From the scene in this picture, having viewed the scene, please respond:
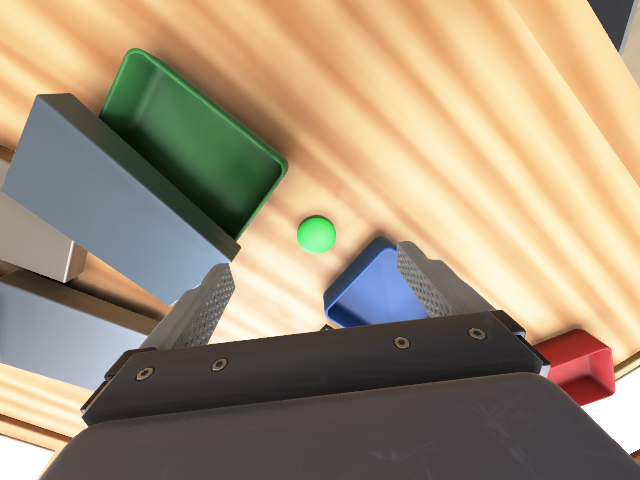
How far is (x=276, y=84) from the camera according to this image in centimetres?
20.2

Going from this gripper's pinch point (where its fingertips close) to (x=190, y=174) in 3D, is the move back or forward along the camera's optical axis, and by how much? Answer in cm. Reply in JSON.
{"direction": "forward", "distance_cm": 6.1}

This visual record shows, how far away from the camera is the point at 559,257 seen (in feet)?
0.909

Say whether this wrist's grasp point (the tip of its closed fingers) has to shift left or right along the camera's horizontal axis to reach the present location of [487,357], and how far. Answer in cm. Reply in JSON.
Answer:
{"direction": "right", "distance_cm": 4.5}

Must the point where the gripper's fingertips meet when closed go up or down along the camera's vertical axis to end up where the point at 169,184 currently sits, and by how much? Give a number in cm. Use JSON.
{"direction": "up", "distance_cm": 5.9}

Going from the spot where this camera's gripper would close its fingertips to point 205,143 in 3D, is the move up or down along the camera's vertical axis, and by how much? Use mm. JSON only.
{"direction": "up", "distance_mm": 102}

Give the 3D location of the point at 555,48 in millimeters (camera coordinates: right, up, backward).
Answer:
(195, 158, -201)

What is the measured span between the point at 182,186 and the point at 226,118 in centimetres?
8.6

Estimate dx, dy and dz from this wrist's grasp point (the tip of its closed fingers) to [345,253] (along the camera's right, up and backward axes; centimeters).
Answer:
(3.2, 0.2, -10.1)

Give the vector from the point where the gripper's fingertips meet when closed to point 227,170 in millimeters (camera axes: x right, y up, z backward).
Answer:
(-81, 81, -61)

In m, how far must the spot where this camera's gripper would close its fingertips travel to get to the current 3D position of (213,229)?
0.092

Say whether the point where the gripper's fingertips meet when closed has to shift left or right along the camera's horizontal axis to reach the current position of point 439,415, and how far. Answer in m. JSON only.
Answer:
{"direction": "right", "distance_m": 0.028}

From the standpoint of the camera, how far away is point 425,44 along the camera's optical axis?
19.6cm

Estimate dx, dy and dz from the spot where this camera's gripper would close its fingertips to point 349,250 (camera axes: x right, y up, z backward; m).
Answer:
(0.036, 0.006, -0.100)

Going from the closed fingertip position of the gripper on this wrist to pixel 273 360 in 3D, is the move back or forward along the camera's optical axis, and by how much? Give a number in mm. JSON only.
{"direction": "back", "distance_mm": 97}

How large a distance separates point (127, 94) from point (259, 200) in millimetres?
123

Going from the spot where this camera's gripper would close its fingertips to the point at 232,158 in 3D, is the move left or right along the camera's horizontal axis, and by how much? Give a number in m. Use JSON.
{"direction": "left", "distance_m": 0.075}

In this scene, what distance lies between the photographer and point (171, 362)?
0.228ft

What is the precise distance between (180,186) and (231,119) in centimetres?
8.8

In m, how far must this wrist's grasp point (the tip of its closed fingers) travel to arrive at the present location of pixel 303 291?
0.126
